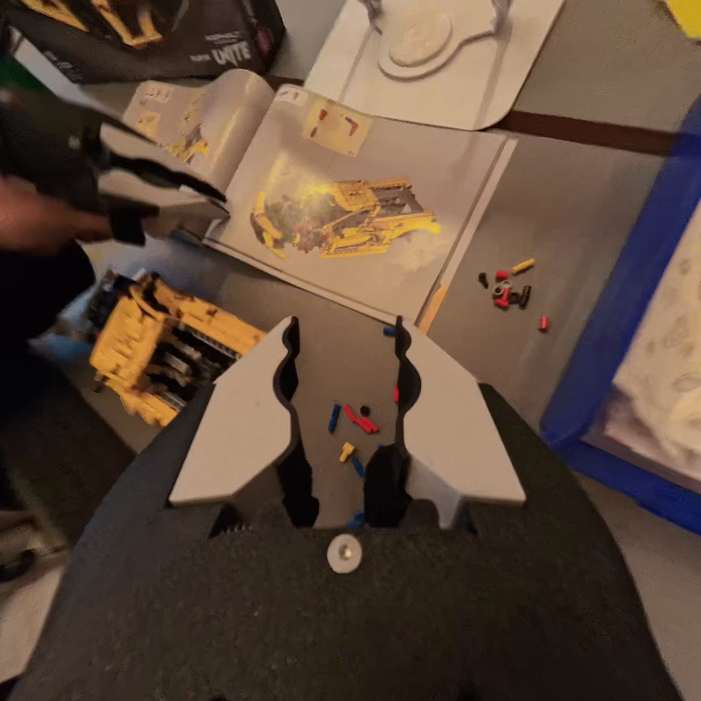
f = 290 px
### Distance of the point at (x=80, y=381) from the lens, in millimeters? Leave out the unit.
363

### How far away from the viewer does the point at (x=620, y=271) sit, in millimeters? Leave out the unit.
195

### Is distance camera to the point at (x=94, y=142) smaller than 580 millimetres? True or false?
true

### Tell me how far into the scene the point at (x=327, y=514) sits, measured from the camera. Give it in millimeters. Leave out the unit.
249

### distance camera the point at (x=158, y=163)
Give it in millimeters. Leave out the unit.
264

### Which has the lower depth value, the point at (x=144, y=219) or the point at (x=28, y=433)?
point at (x=144, y=219)

